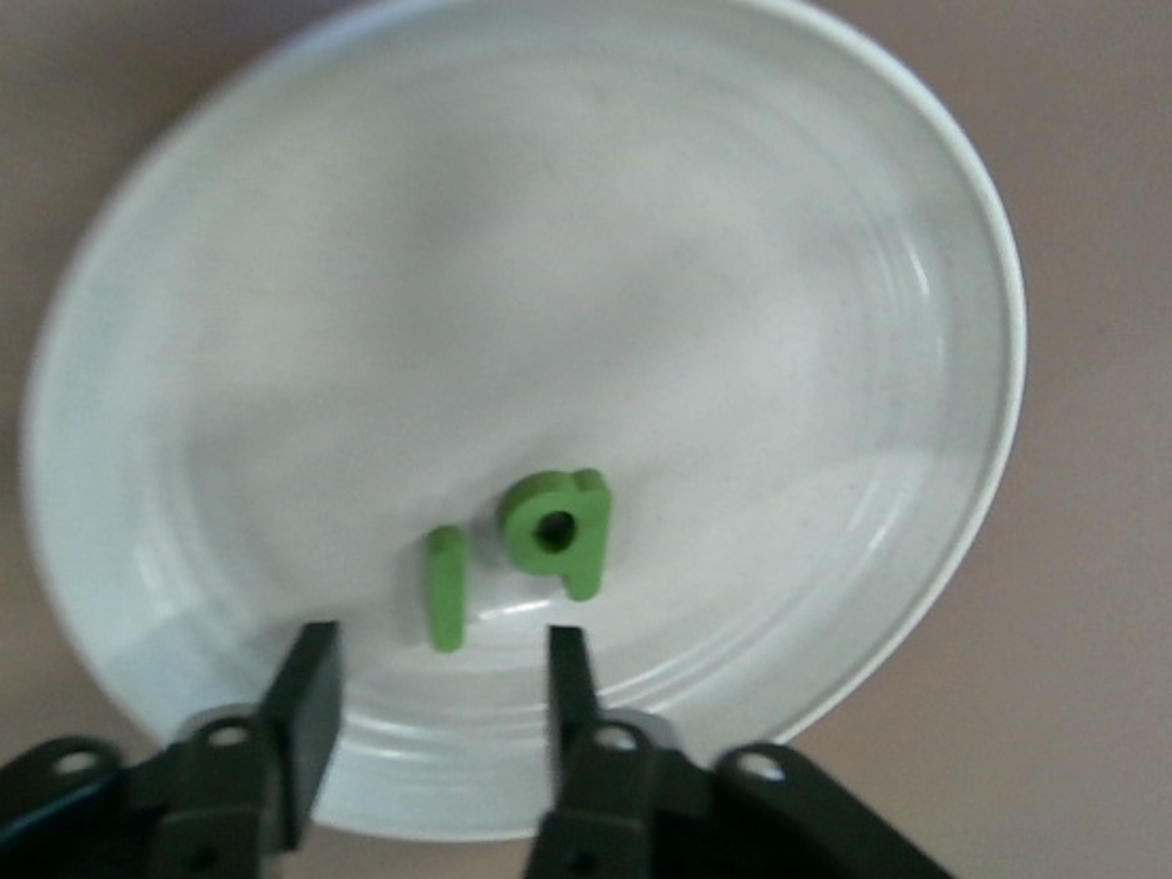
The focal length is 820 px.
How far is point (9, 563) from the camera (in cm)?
17.6
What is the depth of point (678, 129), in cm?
15.5
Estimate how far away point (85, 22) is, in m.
0.134
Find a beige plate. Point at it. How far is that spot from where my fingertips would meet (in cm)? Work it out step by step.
Where the fingertips would meet: at (447, 672), depth ≈ 16.4 cm
Beige plate: at (518, 184), depth ≈ 15.5 cm
Forward = object depth - fingertip depth = 15.5 - 16.4 = -0.9 cm
Right of the fingertips ≈ 1.4 cm
Down from the fingertips ≈ -9.6 cm
Total distance = sqrt(forward^2 + right^2 + down^2) = sqrt((-0.9)^2 + 1.4^2 + (-9.6)^2) = 9.7 cm
